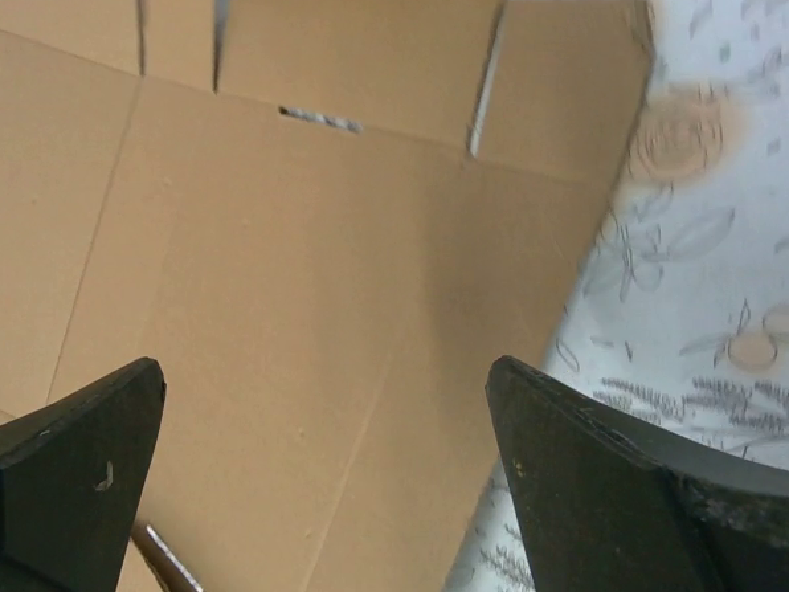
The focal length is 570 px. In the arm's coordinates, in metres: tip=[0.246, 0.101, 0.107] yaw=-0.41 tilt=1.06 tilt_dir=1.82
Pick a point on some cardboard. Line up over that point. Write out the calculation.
Cardboard: pixel (68, 208)
Spot straight below the gripper: (523, 320)
Gap right in the picture ~ -0.263 m
Gap up in the picture ~ 0.048 m
Picture right, in the arm's axes = (cos(yaw), sin(yaw)) = (cos(-0.41), sin(-0.41)) = (0.917, -0.399)
Picture up, in the arm's axes = (-sin(yaw), cos(yaw)) = (0.399, 0.917)
Move = gap right * picture right + gap up * picture up = -0.263 * (0.917, -0.399) + 0.048 * (0.399, 0.917) = (-0.222, 0.149) m
New position = tip + move = (0.246, 0.101) + (-0.222, 0.149) = (0.024, 0.250) m
Distance to move = sqrt((-0.222)**2 + 0.149**2) = 0.267 m
Already lined up (within 0.02 m)? 0.267 >= 0.02, so no
